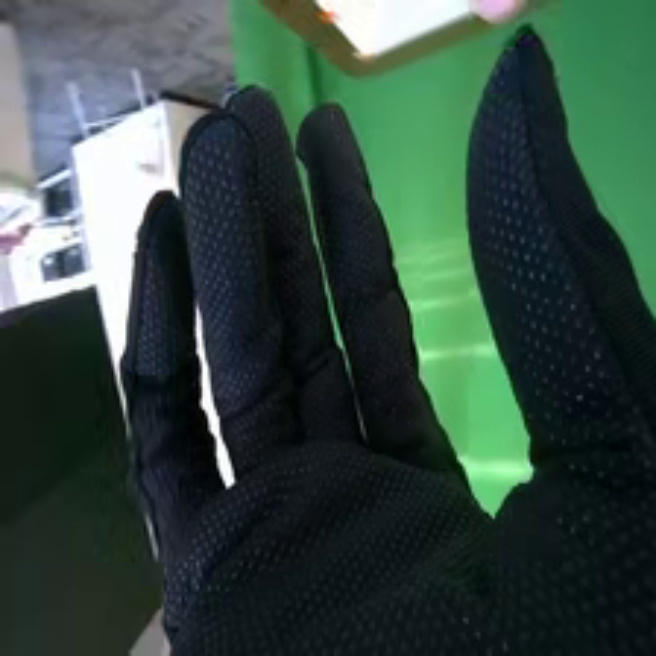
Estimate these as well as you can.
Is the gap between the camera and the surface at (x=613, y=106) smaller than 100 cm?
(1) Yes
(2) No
1
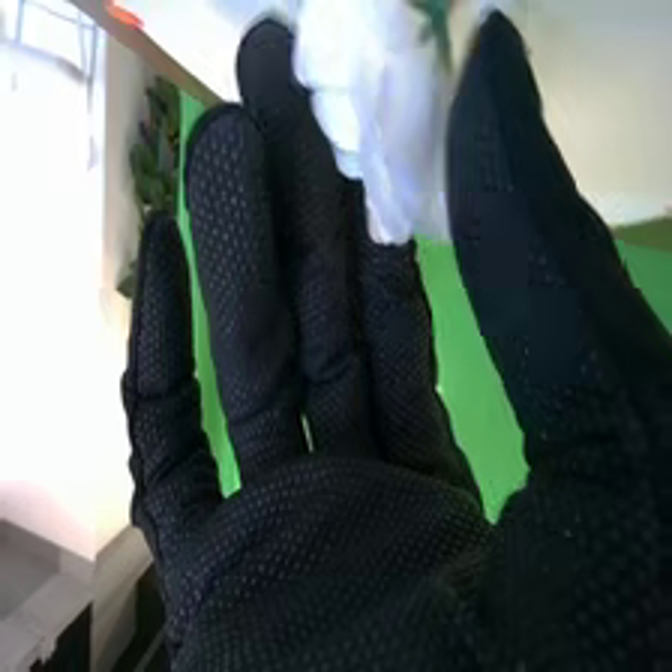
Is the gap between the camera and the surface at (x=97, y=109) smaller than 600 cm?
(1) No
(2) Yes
2
